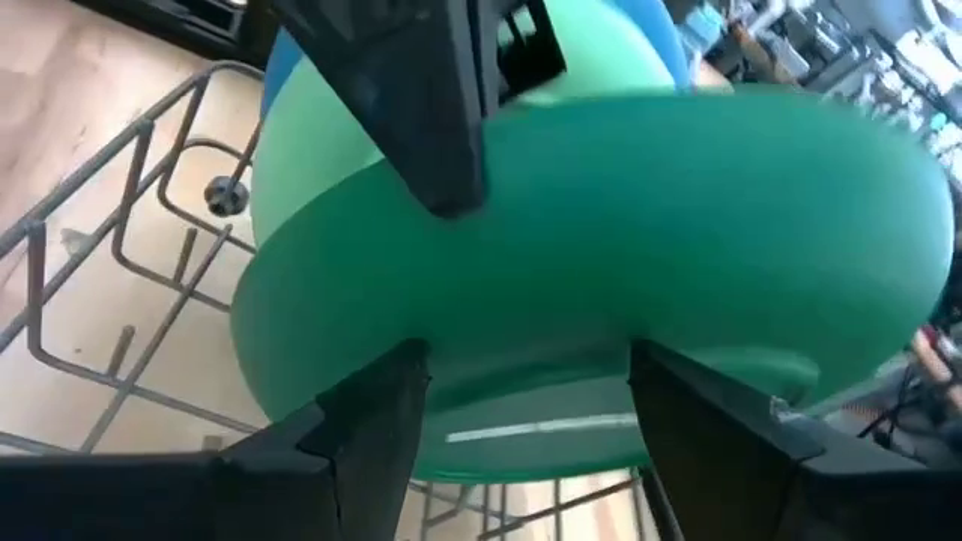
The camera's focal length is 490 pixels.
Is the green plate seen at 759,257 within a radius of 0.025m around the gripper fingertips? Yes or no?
no
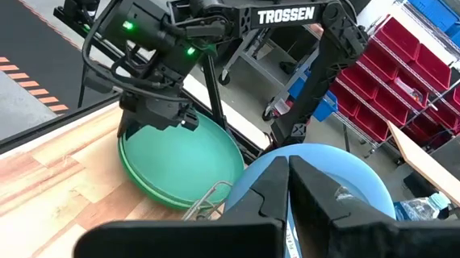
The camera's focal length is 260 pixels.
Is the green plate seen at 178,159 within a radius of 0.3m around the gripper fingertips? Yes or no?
no
